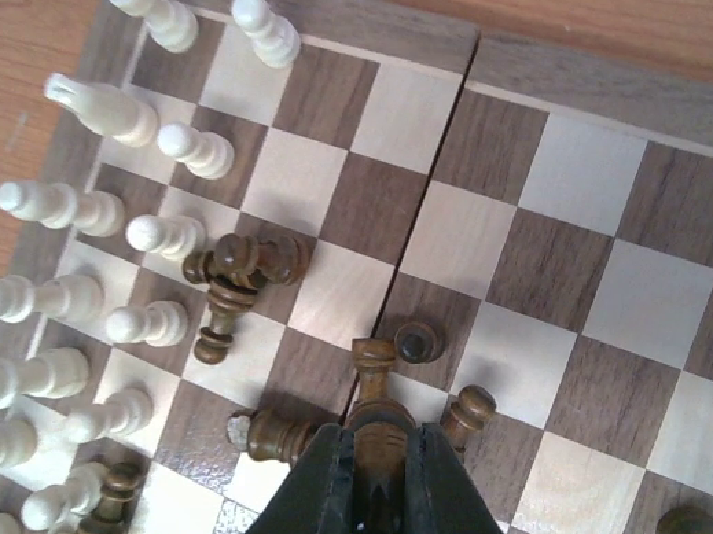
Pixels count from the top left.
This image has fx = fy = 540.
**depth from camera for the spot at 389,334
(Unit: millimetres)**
171 mm.

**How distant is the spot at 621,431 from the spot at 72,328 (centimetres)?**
19.0 cm.

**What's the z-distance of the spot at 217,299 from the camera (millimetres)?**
170 mm.

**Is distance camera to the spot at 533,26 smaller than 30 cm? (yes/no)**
Yes.

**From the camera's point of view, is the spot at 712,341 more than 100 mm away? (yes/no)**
Yes.

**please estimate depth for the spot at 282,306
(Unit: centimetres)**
18.0 cm.

